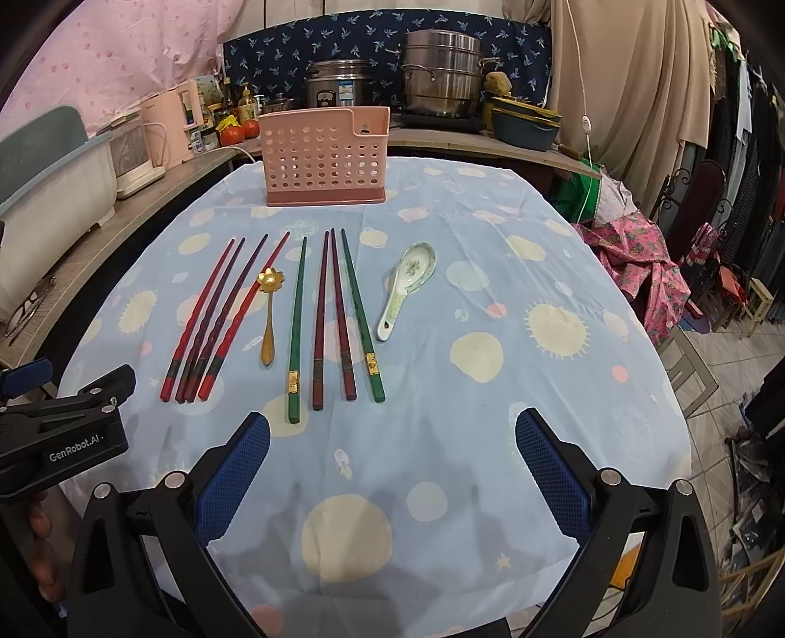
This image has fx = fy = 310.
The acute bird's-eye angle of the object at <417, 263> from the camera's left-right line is 66°.
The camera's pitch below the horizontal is 45°.
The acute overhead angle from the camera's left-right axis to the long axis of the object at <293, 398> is 81°.
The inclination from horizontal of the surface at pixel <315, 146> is 89°.
